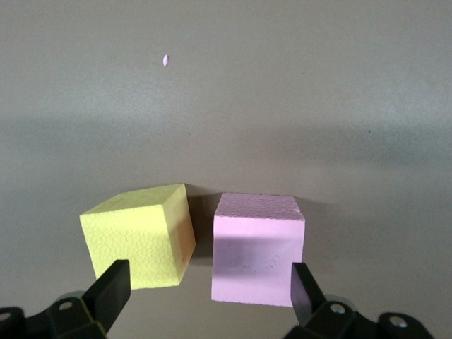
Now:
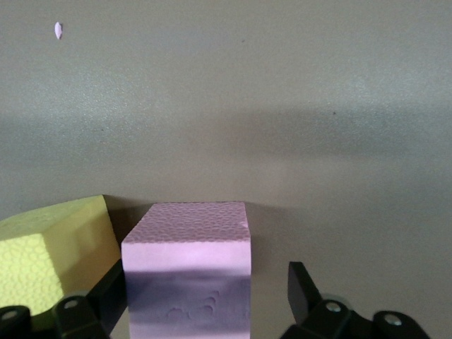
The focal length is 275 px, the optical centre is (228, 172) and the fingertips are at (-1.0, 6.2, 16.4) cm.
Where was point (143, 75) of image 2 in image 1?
[223, 95]
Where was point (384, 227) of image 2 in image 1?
[405, 224]
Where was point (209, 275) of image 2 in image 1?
[273, 243]
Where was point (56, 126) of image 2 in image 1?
[155, 130]
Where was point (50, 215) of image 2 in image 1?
[154, 195]
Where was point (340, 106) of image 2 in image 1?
[375, 126]
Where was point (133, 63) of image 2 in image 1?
[217, 86]
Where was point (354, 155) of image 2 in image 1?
[383, 165]
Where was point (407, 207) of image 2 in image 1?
[426, 209]
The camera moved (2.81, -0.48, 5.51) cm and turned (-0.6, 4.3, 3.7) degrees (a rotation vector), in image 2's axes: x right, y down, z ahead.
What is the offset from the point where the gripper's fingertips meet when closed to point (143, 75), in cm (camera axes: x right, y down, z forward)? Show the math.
Match in image 1: (223, 95)
Lens distortion: small
Corrected for the turn = (223, 95) rotated by (0.6, -4.3, -3.7) degrees = (197, 93)
Disparity in x = 197 - 143 = 54 px
Pixels from centre = 197 - 228 = -31 px
Depth = (focal length * move right - pixels from centre * move ahead) / disparity = (275 * 2.81 - (-31) * 5.51) / 54 = (772.75 - (-170.81)) / 54 = 943.56 / 54 = 17.5 cm
Right of the camera = (x - centre x) * depth / focal length = (143 - 228) * 17.5 / 275 = -5.4 cm
Down from the camera = (y - centre y) * depth / focal length = (75 - 172) * 17.5 / 275 = -6.2 cm
From the fingertips = (right, down, depth) - fingertips = (-5.4, -6.2, 17.5) - (-1.0, 6.2, 16.4) = (-4.4, -12.4, 1.1) cm
Is that point where the fingertips would close? no
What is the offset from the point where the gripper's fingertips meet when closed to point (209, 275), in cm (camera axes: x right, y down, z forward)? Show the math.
Match in image 1: (273, 243)
Lens distortion: small
Corrected for the turn = (273, 243) rotated by (0.6, -4.3, -3.7) degrees = (256, 237)
Disparity in x = 256 - 209 = 47 px
Pixels from centre = 256 - 228 = 28 px
Depth = (focal length * move right - pixels from centre * move ahead) / disparity = (275 * 2.81 - 28 * 5.51) / 47 = (772.75 - 154.28) / 47 = 618.47 / 47 = 13.2 cm
Right of the camera = (x - centre x) * depth / focal length = (209 - 228) * 13.2 / 275 = -0.9 cm
Down from the camera = (y - centre y) * depth / focal length = (275 - 172) * 13.2 / 275 = 4.9 cm
From the fingertips = (right, down, depth) - fingertips = (-0.9, 4.9, 13.2) - (-1.0, 6.2, 16.4) = (0.1, -1.3, -3.2) cm
Is that point where the fingertips would close? maybe
